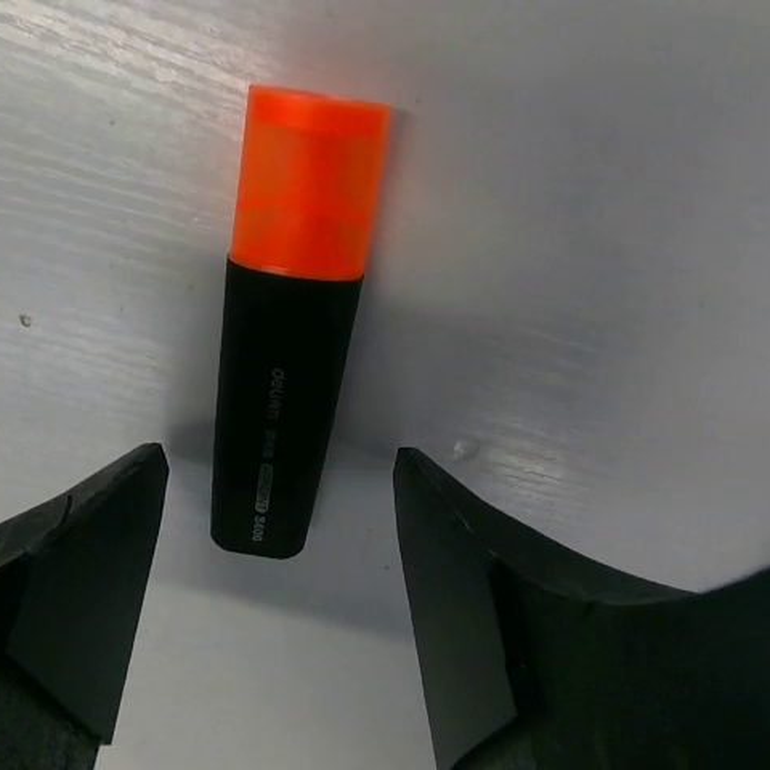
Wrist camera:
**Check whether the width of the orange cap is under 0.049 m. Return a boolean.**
true

